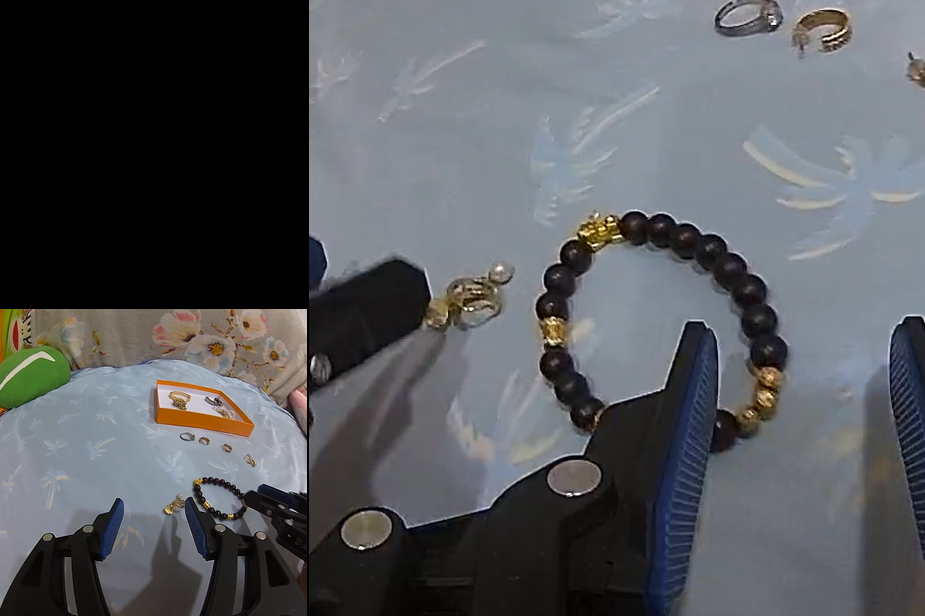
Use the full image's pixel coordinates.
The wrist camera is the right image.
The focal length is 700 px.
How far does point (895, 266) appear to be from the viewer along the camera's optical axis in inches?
5.68

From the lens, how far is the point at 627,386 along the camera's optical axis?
0.16 meters

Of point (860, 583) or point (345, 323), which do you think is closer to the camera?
point (860, 583)

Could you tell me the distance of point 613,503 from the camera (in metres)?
0.08

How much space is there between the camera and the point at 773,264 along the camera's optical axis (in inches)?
6.23

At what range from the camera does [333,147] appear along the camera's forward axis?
273 millimetres

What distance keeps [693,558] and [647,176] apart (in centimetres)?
10.4

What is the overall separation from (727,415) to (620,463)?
0.167 ft

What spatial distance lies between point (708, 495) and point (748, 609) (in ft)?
0.08

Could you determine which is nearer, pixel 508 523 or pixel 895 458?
pixel 508 523

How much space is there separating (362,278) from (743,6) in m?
0.15

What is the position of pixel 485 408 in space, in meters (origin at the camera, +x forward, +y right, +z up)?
(0.171, -0.033, -0.025)

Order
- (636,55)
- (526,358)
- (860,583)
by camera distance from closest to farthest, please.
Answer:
(860,583), (526,358), (636,55)

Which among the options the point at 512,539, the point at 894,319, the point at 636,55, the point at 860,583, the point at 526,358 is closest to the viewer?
the point at 512,539

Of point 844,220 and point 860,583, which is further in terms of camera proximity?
point 844,220

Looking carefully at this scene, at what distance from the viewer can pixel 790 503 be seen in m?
0.13

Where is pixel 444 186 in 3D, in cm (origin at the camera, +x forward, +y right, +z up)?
(22.6, -5.8, 3.8)

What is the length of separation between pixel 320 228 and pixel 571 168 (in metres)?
0.11

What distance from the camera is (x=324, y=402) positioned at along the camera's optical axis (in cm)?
19.5

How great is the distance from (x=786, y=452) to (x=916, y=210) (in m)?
0.06

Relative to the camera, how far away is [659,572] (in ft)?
0.25

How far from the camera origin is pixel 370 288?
15.3cm

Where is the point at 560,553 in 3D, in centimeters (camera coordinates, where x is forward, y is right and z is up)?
(7.5, -0.7, -2.7)
